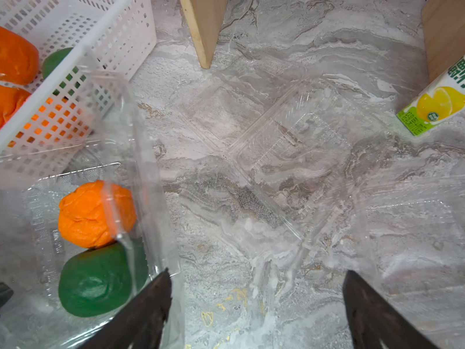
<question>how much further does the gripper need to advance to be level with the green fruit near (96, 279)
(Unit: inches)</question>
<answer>~2.4 in</answer>
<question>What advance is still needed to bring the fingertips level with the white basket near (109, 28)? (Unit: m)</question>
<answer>~0.219 m</answer>
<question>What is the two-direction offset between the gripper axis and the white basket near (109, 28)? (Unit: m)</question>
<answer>0.177 m left; 0.126 m up</answer>
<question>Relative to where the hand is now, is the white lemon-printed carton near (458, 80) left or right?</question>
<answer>right</answer>
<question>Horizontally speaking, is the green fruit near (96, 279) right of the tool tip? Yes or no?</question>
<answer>no</answer>
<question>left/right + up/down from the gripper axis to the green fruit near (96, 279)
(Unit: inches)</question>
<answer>6.1 in left; 3.3 in down</answer>
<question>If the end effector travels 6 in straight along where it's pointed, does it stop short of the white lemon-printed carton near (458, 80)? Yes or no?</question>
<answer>yes</answer>
